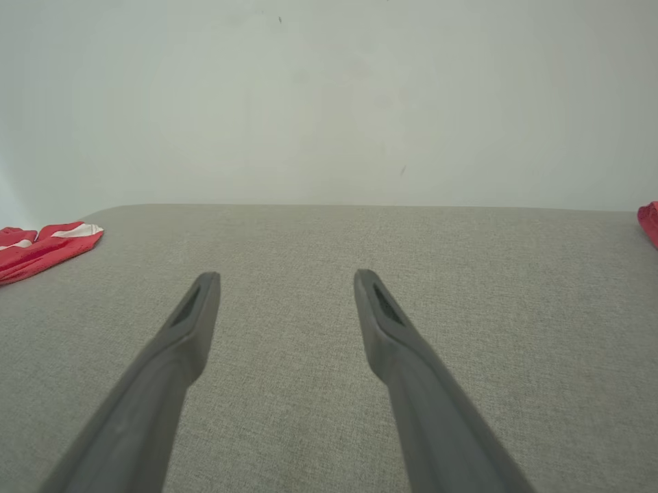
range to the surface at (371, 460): 16.8 cm
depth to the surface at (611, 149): 49.7 cm
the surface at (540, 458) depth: 16.2 cm
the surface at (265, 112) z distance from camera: 61.4 cm
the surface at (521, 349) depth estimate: 21.5 cm
